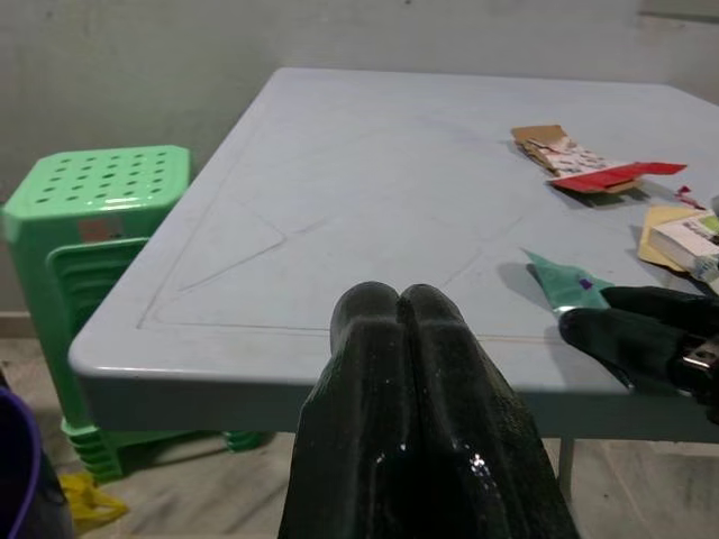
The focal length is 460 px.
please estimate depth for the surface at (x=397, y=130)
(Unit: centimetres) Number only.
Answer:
56.1
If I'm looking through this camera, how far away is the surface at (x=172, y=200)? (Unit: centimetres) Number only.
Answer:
70.6
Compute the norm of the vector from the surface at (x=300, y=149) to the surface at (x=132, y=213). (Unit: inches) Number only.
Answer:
13.6
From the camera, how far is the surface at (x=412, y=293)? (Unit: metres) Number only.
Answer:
0.096
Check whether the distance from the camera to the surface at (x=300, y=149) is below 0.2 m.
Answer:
no
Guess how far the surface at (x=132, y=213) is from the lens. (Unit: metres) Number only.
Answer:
0.684
